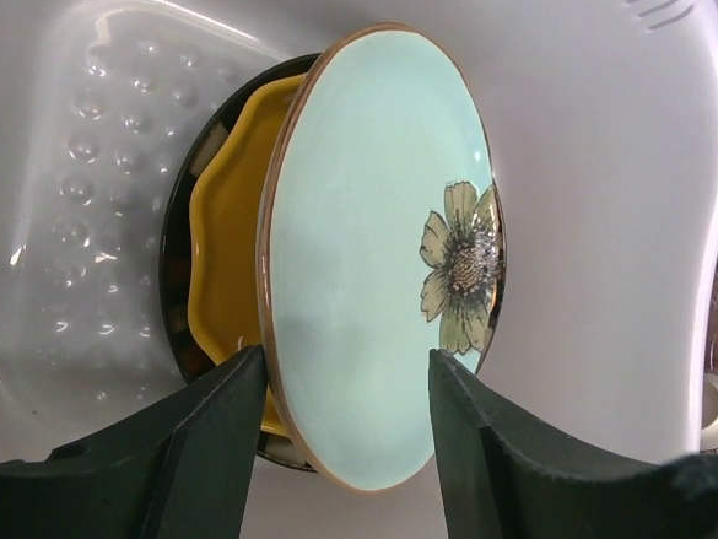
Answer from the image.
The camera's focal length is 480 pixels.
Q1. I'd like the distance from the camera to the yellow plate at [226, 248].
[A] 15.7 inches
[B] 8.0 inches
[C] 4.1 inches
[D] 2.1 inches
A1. B

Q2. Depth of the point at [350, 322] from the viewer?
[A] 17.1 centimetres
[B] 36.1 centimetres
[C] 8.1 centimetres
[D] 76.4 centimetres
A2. A

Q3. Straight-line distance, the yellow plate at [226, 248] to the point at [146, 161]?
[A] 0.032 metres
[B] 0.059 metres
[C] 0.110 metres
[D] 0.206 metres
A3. B

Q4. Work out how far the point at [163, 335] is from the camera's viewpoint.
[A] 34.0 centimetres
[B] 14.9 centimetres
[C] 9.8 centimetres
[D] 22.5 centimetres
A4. D

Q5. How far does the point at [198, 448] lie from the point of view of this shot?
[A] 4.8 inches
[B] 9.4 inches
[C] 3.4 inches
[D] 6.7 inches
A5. C

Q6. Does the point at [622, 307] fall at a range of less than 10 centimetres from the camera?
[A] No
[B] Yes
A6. A

